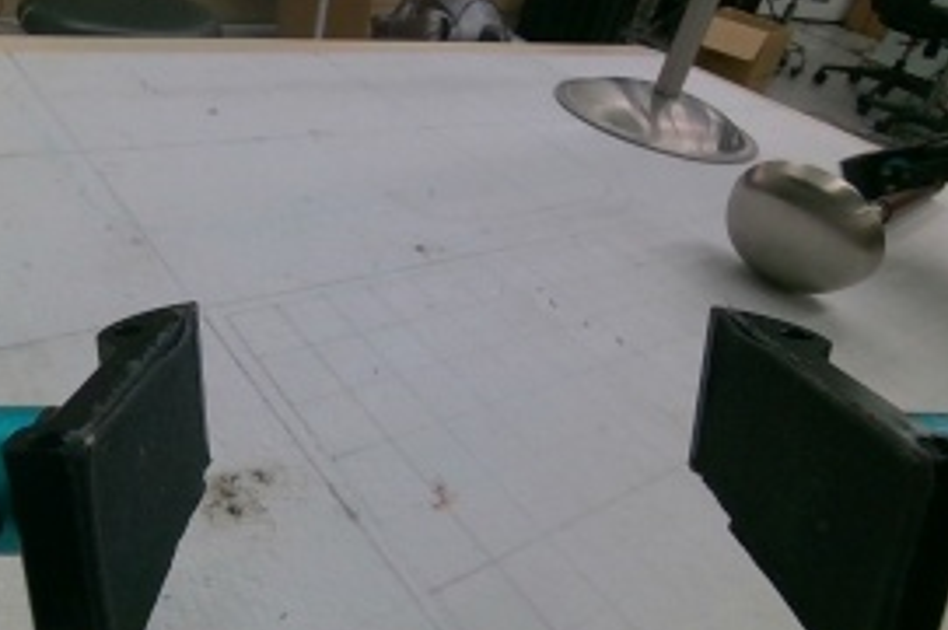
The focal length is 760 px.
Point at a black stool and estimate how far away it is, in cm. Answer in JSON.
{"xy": [71, 8], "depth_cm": 117.0}
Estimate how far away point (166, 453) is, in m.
0.087
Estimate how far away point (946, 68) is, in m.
3.258
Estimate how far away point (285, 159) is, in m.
0.371
